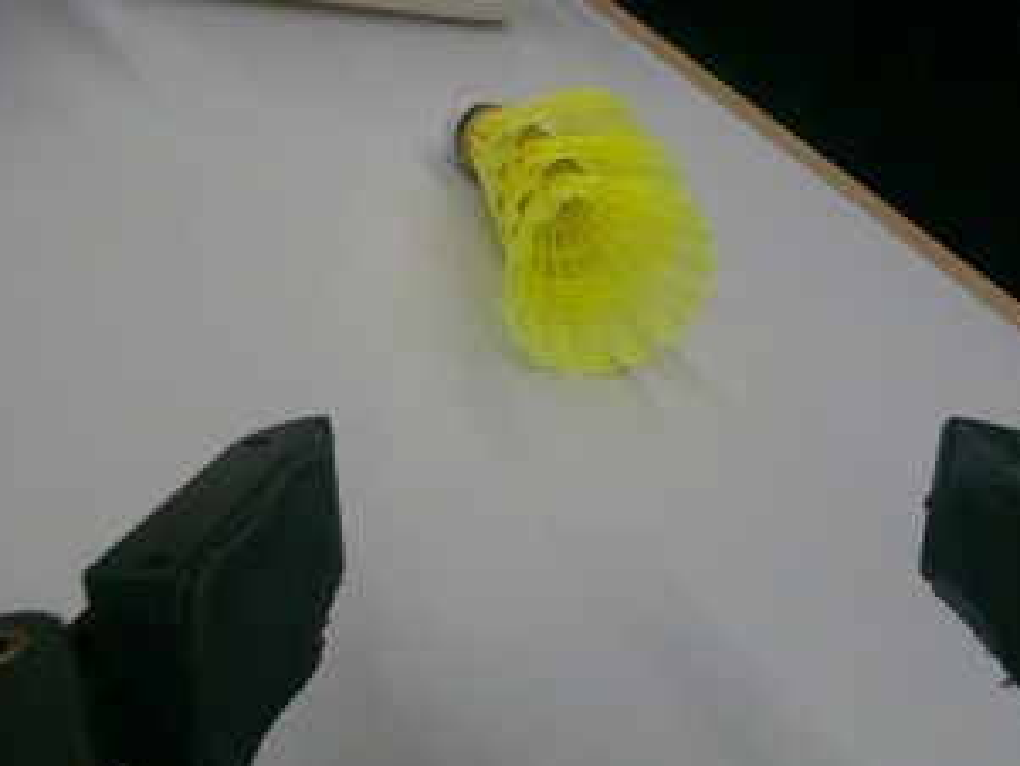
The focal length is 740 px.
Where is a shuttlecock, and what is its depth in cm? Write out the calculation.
Location: (581, 232)
Edge pixels: (552, 95), (633, 364)
Span in pixels = sqrt((633 - 552)**2 + (364 - 95)**2) = 281 px
Physical span ~ 9.3 cm
Depth = focal length * physical span / span in pixels = 740 * 9.3 / 281 = 24.5 cm
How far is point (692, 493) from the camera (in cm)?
21.4
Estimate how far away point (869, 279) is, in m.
0.357
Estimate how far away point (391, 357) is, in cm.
21.0
